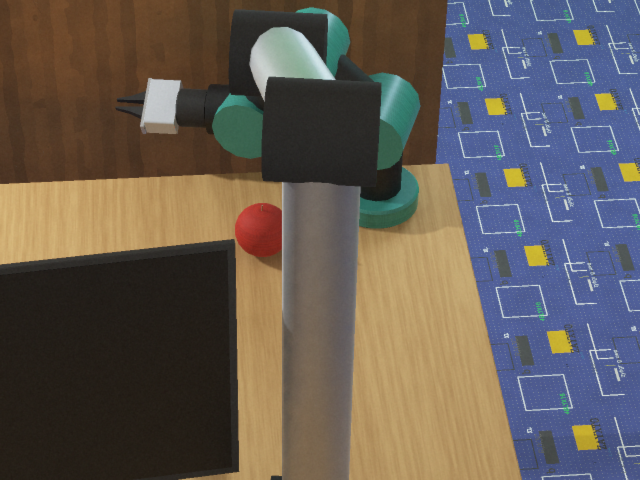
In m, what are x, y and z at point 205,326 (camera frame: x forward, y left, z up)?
(2.125, 0.130, -0.098)

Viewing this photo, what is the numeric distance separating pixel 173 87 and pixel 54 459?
86.1 centimetres

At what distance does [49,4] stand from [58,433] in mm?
948

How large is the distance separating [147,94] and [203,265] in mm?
909

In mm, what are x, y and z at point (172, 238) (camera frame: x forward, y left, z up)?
(2847, 224, 2)

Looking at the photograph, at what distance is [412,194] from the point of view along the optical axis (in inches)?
113.42

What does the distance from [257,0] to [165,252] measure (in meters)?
0.997

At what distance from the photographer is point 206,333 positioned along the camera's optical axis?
2.133 metres

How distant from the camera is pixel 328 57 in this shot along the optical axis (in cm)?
272.3

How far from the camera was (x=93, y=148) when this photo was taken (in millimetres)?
3119

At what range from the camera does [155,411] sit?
220.1 cm

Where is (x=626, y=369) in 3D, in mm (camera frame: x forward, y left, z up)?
(3868, -633, -267)

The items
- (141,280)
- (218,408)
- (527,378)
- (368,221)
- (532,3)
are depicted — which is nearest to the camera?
(141,280)

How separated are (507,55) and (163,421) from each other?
2.657 metres

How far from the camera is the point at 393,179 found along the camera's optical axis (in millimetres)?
2851

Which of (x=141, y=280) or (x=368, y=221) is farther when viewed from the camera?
(x=368, y=221)

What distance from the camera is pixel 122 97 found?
2.935 metres

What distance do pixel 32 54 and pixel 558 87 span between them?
1927 millimetres

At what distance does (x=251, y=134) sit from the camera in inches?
112.83

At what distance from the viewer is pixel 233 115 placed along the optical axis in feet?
9.356

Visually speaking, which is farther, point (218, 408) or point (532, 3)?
point (532, 3)

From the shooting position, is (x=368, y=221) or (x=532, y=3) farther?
(x=532, y=3)

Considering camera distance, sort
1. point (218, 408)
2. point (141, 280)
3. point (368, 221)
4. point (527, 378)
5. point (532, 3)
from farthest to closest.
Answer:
1. point (532, 3)
2. point (527, 378)
3. point (368, 221)
4. point (218, 408)
5. point (141, 280)
